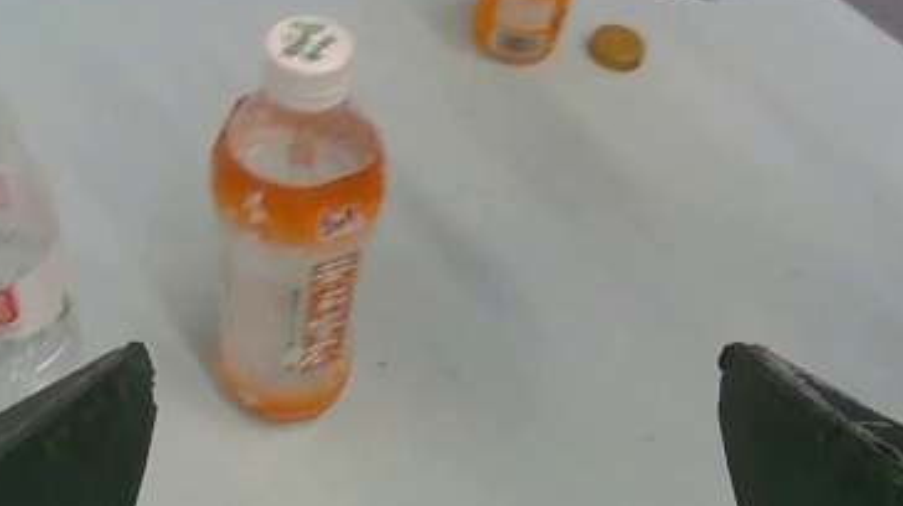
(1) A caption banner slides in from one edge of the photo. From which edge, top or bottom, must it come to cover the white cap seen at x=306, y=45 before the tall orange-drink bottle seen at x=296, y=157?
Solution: Top
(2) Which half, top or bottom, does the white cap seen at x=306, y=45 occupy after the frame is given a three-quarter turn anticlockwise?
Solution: Top
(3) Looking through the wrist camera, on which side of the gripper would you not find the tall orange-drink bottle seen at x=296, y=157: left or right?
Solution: Right
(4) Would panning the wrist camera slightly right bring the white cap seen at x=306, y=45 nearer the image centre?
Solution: No
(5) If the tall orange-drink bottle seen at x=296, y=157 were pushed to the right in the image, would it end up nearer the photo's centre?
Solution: Yes
